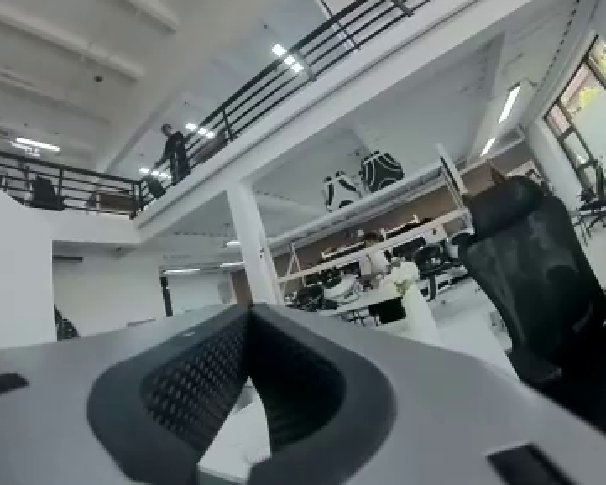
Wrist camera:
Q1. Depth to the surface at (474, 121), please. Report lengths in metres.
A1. 3.607 m

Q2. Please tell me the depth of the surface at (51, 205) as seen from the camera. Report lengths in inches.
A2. 115.3 in

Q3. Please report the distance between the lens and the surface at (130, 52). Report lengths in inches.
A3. 141.7 in

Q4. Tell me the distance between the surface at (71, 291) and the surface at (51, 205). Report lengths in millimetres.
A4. 1636 mm

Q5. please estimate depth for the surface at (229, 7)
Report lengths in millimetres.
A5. 2939 mm

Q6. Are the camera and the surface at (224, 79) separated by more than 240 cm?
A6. Yes

